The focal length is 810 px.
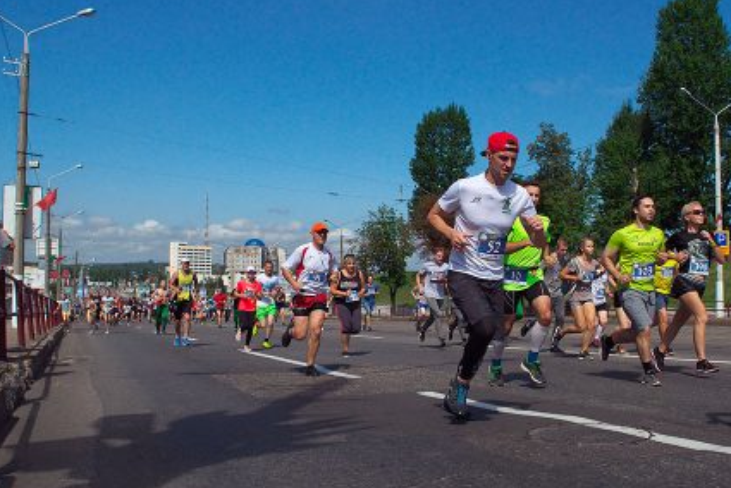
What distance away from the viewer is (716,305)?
32.0 metres

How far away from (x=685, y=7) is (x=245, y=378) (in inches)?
2055

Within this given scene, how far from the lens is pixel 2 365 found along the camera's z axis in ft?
26.8

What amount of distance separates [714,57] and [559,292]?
45495 mm

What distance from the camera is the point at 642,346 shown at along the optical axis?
7.65m

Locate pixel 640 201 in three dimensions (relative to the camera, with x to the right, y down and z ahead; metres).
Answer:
(2.88, -0.44, 8.33)

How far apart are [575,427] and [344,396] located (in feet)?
8.91

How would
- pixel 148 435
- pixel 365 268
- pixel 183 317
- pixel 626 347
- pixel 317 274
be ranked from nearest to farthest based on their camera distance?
pixel 148 435, pixel 317 274, pixel 626 347, pixel 183 317, pixel 365 268

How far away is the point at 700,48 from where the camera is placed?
5235 cm

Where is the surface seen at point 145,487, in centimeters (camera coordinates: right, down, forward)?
(-112, 124, 416)

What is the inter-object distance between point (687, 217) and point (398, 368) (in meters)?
3.86

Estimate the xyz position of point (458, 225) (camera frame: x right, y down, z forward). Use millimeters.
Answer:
(718, -139, 6229)

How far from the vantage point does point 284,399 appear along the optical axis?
7.32 meters

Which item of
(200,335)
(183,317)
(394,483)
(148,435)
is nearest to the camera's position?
(394,483)

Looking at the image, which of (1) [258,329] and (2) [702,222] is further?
(1) [258,329]

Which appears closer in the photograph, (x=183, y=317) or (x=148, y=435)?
(x=148, y=435)

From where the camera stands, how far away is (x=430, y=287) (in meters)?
16.4

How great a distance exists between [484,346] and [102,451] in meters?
2.67

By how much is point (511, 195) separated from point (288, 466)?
283cm

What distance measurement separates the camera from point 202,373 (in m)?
10.4

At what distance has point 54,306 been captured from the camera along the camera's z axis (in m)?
29.7

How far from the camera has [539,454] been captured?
14.4ft

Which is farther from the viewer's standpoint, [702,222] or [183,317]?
[183,317]
